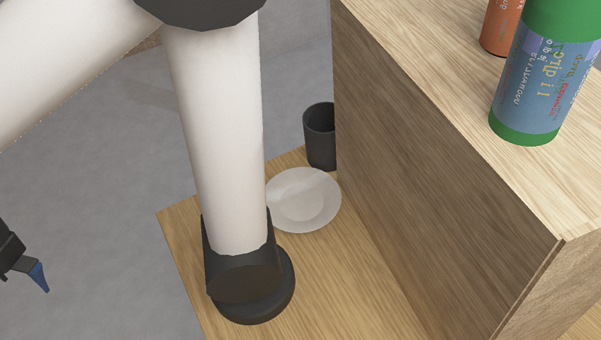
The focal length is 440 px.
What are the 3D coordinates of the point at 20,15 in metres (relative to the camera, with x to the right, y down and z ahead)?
(-0.198, -0.109, 0.312)

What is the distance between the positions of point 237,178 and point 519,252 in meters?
0.27

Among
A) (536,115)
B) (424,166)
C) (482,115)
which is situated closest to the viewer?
(536,115)

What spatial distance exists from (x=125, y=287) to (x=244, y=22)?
159.0 centimetres

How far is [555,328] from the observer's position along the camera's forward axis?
550mm

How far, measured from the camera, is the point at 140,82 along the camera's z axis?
2.50 metres

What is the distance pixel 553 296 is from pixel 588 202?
5.24 inches

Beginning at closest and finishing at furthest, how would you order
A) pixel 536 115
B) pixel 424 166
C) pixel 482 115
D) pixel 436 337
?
1. pixel 536 115
2. pixel 482 115
3. pixel 424 166
4. pixel 436 337

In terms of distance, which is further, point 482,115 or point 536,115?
point 482,115

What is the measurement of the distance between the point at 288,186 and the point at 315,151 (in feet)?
0.28

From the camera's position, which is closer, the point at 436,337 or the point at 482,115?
the point at 482,115

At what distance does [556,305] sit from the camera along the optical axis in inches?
17.76

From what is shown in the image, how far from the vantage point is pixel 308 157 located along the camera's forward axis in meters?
0.87

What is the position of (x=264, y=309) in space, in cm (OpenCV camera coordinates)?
(-5.4, 21.1, 66.5)

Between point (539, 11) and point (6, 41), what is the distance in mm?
371

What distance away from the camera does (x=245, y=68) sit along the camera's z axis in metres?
0.37

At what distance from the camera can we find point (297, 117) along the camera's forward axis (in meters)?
2.21

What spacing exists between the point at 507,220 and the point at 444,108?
11.2cm

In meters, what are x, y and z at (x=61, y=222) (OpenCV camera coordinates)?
(-1.039, 0.226, 1.917)

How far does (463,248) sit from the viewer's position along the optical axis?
0.45m

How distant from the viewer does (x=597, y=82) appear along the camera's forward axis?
405 mm

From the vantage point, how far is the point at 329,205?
0.81 m

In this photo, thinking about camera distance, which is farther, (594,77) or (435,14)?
(435,14)
